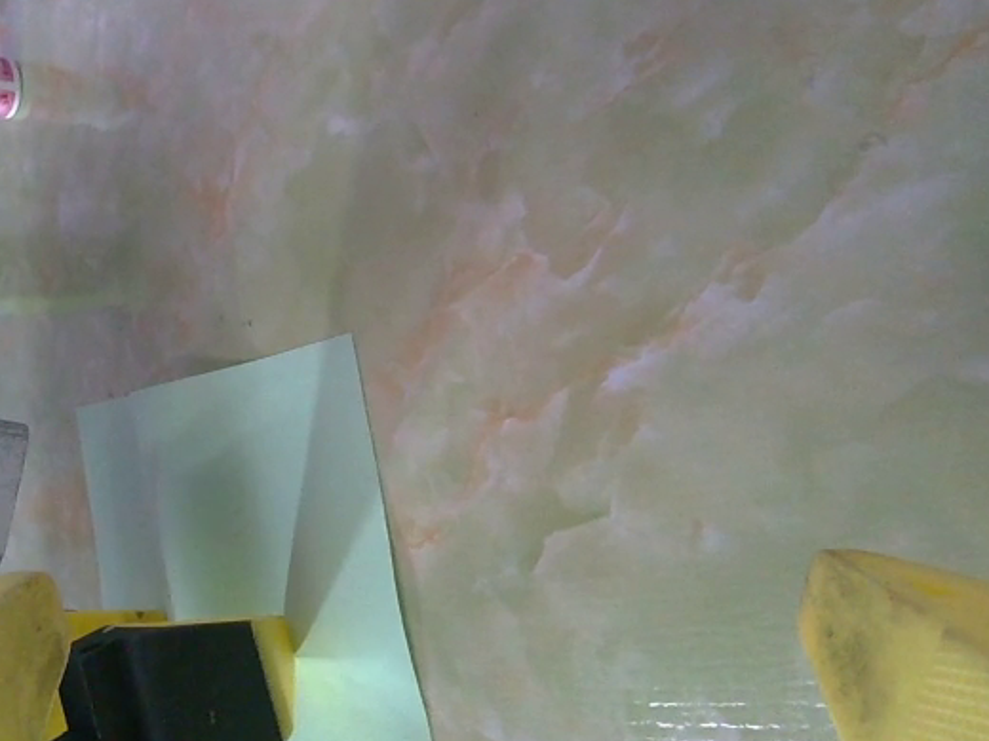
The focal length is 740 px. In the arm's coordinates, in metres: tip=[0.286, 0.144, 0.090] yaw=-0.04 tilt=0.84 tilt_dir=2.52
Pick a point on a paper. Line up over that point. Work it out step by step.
Paper: pixel (234, 491)
Spot straight below the gripper: (693, 475)
Error right in the picture ≈ -0.162 m
Error up in the picture ≈ -0.029 m
Picture right, in the arm's axes = (cos(yaw), sin(yaw)) = (cos(-0.04), sin(-0.04)) = (0.999, -0.040)
Picture up, in the arm's axes = (-sin(yaw), cos(yaw)) = (0.040, 0.999)
Move = error right × picture right + error up × picture up = -0.162 × (0.999, -0.040) + (-0.029) × (0.040, 0.999) = (-0.163, -0.022) m
Goal = tip + move = (0.286, 0.144) + (-0.163, -0.022) = (0.123, 0.122) m
Length of the move = √((-0.163)² + (-0.022)²) = 0.164 m
Lined up already (within 0.02 m)? 0.164 ≥ 0.02, so no
